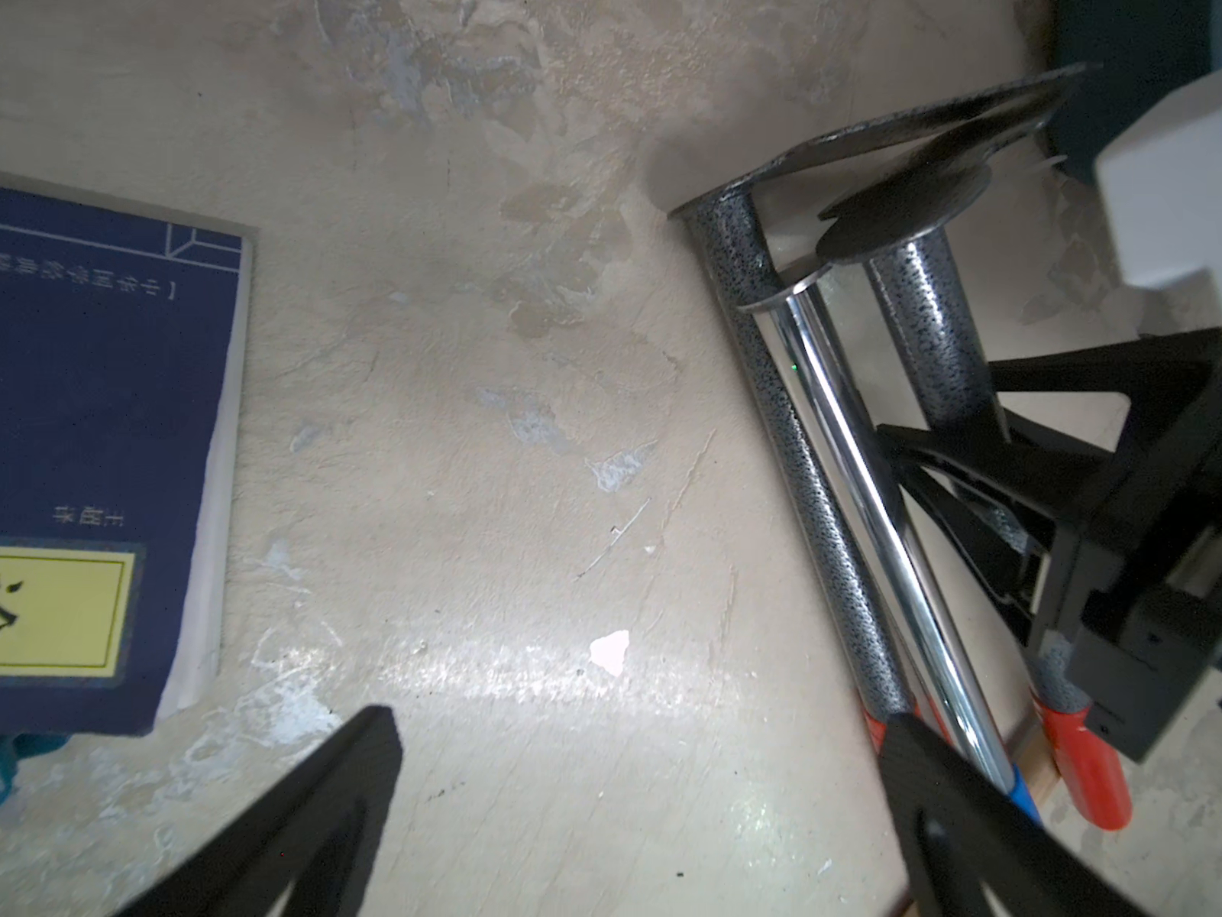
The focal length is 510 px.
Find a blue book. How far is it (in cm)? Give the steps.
Pixel: (91, 303)
Endpoints: (90, 731), (93, 206)
Span in the image = √((93 - 90)² + (731 - 206)²) = 525 px
Actual span ≈ 12.8 cm
Distance from the camera = focal length · actual span / span in the image = 510 · 12.8 / 525 = 12.4 cm
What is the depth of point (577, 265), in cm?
18.8
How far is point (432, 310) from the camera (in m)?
0.173
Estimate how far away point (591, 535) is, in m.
0.197
